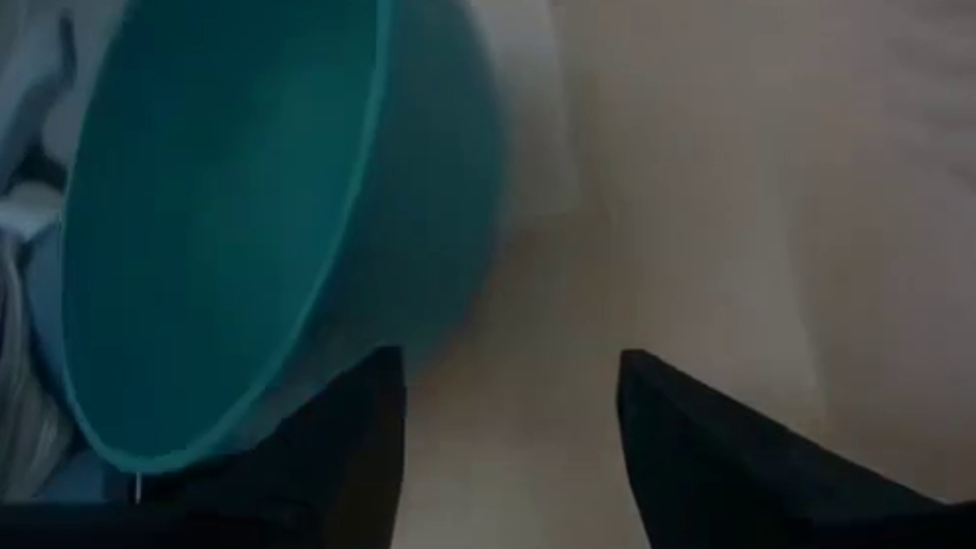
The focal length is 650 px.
how should the end effector move to reach the bowl at 262,189, relative to itself
(in centimeters) No need to be exact. Use a full sentence.
Answer:
The displacement from the fingertips to the bowl at 262,189 in the end-effector frame is 7 cm to the left, 0 cm up and 11 cm forward.
